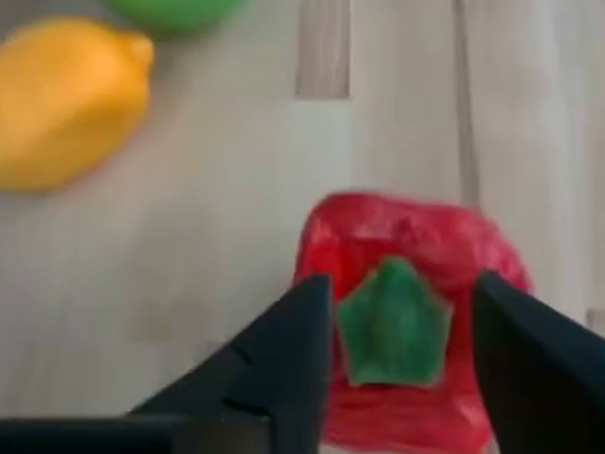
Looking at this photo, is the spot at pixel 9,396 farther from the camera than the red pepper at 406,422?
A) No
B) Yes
B) Yes
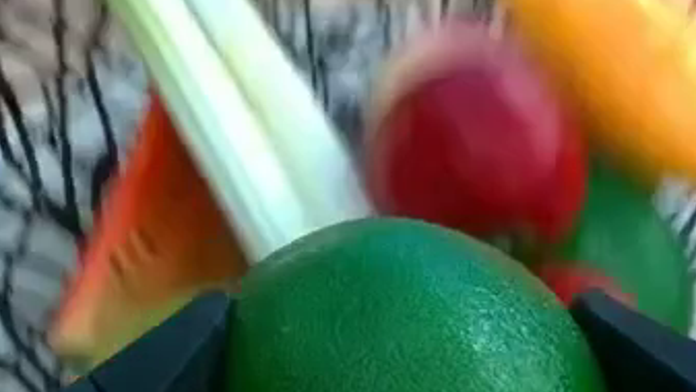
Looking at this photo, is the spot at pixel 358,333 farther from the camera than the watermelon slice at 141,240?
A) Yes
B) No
B) No
